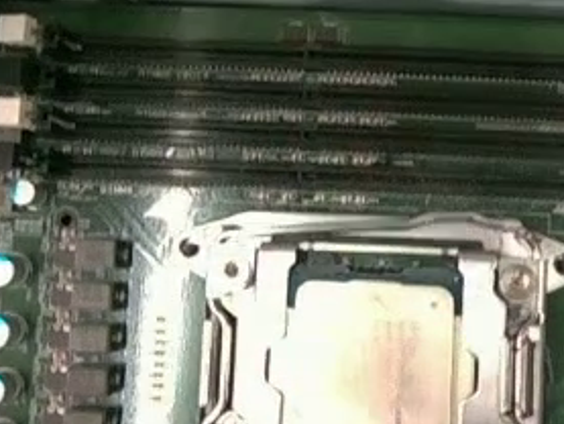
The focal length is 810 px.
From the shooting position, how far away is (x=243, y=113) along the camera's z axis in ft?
0.683

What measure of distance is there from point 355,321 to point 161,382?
0.168ft

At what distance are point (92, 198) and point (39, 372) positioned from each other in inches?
1.77

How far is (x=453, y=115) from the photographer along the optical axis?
20.1 centimetres

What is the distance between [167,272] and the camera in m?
0.208

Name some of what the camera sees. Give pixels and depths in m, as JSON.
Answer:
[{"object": "cpu cover", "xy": [514, 314], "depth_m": 0.190}]

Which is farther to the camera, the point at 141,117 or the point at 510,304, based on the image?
the point at 141,117

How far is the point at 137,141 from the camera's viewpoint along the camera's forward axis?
211 millimetres

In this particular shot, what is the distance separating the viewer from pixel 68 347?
20.4 centimetres

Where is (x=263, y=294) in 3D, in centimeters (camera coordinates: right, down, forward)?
(-0.4, 2.0, 19.8)

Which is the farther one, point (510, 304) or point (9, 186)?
point (9, 186)

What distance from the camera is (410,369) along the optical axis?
0.190 m

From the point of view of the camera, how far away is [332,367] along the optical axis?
0.193m

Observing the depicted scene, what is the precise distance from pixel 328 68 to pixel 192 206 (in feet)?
0.161

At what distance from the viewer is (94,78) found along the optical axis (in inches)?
8.36

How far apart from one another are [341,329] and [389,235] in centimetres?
2.6

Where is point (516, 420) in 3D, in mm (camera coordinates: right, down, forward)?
(56, 50, 188)
